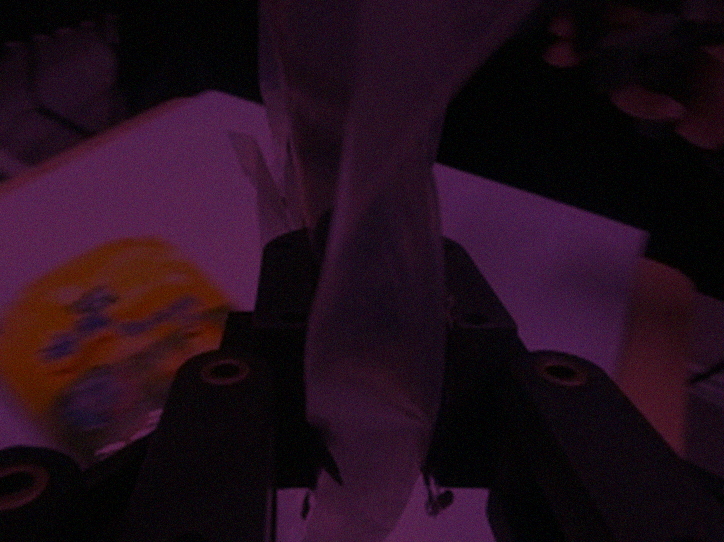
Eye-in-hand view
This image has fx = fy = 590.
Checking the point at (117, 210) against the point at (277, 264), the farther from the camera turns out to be the point at (117, 210).
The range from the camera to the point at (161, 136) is 0.591 m.
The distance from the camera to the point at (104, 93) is 1.985 m.
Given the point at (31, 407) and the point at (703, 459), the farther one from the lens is the point at (703, 459).
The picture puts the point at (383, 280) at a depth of 0.076 m.
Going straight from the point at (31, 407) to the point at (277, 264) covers 0.297 m.
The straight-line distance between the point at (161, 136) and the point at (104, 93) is 1.635 m.
